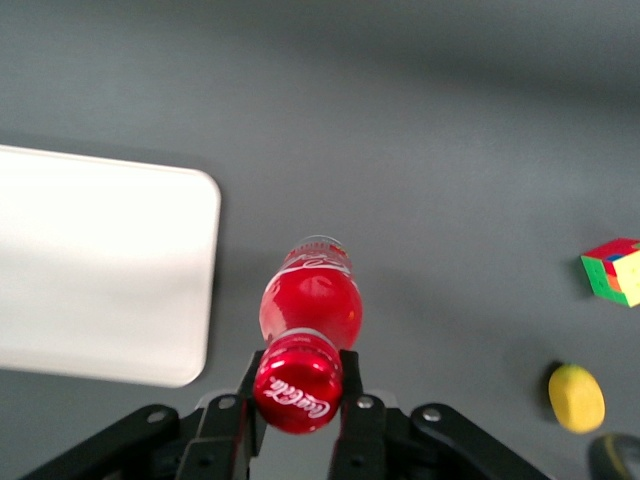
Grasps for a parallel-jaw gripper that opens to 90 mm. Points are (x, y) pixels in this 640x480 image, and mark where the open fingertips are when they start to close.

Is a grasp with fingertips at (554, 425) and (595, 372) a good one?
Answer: Yes

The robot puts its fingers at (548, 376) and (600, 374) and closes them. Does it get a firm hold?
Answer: Yes

